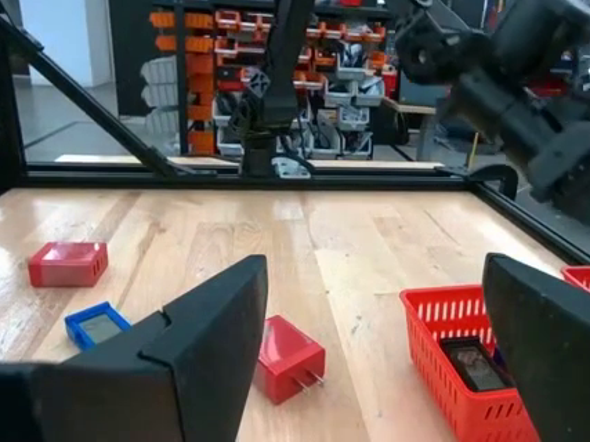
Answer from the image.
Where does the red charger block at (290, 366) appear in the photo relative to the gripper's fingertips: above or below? below
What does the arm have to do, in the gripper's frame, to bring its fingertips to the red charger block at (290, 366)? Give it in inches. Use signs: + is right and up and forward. (-1.5, -6.4, 5.9)
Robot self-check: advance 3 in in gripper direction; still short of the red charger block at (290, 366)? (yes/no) yes
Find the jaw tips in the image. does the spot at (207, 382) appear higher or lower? lower
